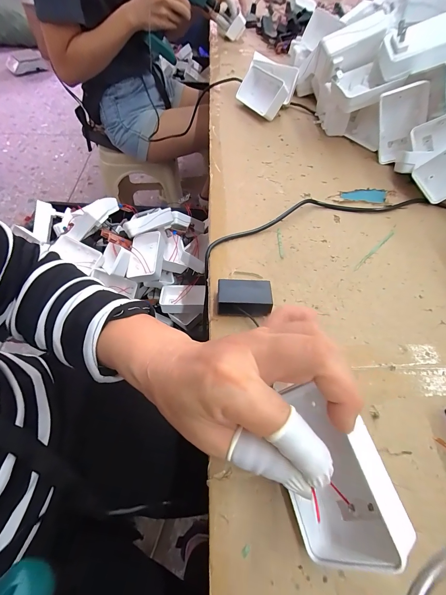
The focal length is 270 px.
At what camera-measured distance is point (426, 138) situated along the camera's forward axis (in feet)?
1.23

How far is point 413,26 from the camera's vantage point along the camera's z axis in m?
0.37

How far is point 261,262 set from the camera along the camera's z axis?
28.6 cm

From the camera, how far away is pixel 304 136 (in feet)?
1.51

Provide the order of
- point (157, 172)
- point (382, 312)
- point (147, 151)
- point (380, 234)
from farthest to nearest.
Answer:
point (157, 172), point (147, 151), point (380, 234), point (382, 312)

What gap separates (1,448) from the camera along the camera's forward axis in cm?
24.8

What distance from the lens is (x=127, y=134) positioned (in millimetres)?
886

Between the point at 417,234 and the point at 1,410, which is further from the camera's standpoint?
the point at 417,234

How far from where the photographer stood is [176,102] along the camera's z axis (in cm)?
102.4

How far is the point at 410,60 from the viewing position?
1.182 feet

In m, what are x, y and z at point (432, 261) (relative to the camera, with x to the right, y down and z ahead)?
(0.232, -0.040, 0.300)

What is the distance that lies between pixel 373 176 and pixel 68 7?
795mm

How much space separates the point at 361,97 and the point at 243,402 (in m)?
0.46

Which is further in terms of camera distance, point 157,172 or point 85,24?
point 157,172

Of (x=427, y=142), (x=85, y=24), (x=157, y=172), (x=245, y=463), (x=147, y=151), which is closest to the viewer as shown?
(x=245, y=463)

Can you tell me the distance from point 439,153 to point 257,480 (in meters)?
0.41

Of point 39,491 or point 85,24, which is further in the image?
point 85,24

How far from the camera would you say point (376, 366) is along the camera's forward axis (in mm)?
227

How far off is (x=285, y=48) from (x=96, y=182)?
1479mm

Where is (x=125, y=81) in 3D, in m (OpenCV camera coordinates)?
(-0.296, -0.658, 0.821)

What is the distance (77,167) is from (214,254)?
194.3cm

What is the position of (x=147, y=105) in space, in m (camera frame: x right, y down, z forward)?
(-0.234, -0.599, 0.841)

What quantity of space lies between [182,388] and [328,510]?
4.63 inches
